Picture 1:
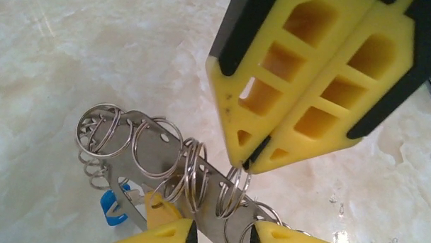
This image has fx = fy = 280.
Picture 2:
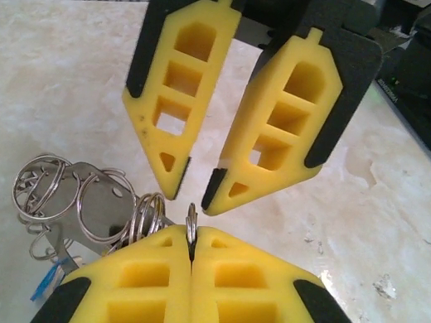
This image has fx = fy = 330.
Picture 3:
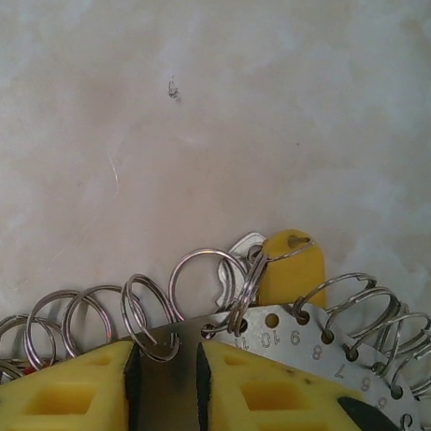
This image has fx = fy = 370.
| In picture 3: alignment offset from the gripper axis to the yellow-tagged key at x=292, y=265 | right: 3.7 centimeters, up: 1.3 centimeters |
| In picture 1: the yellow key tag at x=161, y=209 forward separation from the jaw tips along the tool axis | 2.1 centimeters |
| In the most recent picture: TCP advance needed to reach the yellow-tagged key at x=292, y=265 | 2.5 centimeters |
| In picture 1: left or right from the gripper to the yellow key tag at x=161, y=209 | left |
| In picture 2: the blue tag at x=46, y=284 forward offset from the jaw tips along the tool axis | 7.4 centimeters |
